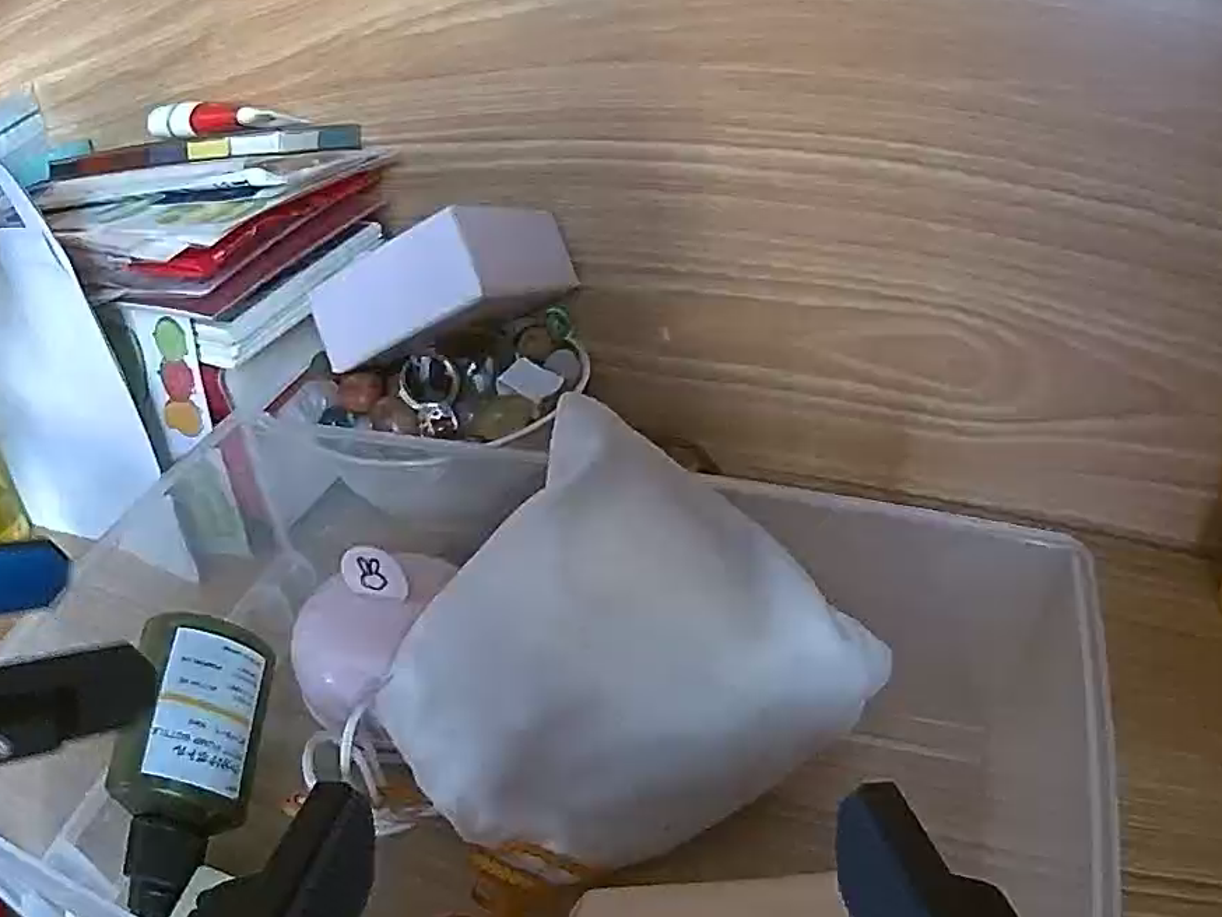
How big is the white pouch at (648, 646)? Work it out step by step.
Physical span ≈ 9.1 cm
Edges: (512, 842), (741, 515)
Apparent span = sqrt((741 - 512)^2 + (842 - 515)^2) = 399 px
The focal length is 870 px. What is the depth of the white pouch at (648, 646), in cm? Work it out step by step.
Distance = focal length * physical span / apparent span = 870 * 9.1 / 399 = 19.8 cm
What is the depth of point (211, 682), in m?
0.211
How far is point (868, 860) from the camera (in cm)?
10.0
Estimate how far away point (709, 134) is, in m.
0.272
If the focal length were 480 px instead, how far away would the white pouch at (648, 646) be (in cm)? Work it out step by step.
Distance = focal length * physical span / apparent span = 480 * 9.1 / 399 = 10.9 cm
